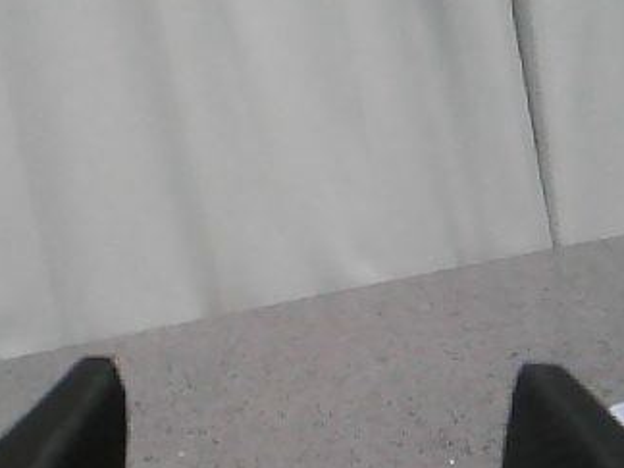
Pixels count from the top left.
distance camera to pixel x=411, y=58 = 0.654 meters
nearer the camera, pixel x=457, y=384 or pixel x=599, y=234 = pixel x=457, y=384
pixel x=79, y=345 camera distance = 0.644 meters
direct distance pixel x=411, y=58–pixel x=311, y=426 = 0.286 meters
pixel x=224, y=312 observed depth = 0.666 meters
lens-to-pixel x=497, y=114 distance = 0.658 meters
pixel x=599, y=234–pixel x=457, y=384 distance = 0.243 meters
estimated depth of pixel x=311, y=426 = 0.481 meters
